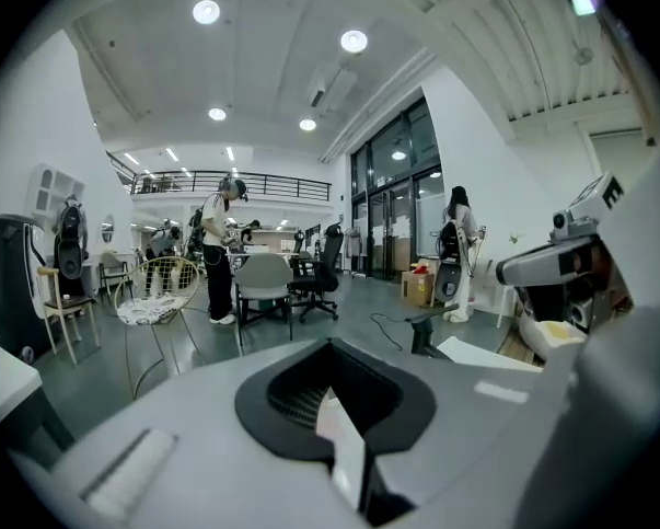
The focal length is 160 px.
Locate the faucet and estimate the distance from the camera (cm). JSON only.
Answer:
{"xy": [421, 333], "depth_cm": 29.2}

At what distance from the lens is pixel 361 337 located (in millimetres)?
1480

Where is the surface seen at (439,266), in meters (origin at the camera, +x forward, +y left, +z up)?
(1.715, -1.271, -0.031)

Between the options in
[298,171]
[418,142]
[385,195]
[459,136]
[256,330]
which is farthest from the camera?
[298,171]

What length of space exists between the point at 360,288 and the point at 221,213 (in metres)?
2.880

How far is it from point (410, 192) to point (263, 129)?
208.08 inches

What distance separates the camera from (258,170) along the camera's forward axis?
17.185 ft

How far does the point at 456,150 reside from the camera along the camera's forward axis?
6.644 feet

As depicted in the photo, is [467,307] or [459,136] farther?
[459,136]

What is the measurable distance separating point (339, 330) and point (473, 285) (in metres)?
1.899

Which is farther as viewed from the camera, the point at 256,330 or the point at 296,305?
the point at 296,305

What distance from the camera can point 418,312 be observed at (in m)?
2.060

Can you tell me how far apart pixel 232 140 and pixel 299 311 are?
20.856 feet

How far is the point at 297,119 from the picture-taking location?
4.388 meters

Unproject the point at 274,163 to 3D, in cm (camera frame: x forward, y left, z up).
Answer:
(538.2, 208.1, 373.0)

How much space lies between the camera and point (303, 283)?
1.828 meters

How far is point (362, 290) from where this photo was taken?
3260 millimetres

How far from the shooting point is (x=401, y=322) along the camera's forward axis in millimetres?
1789
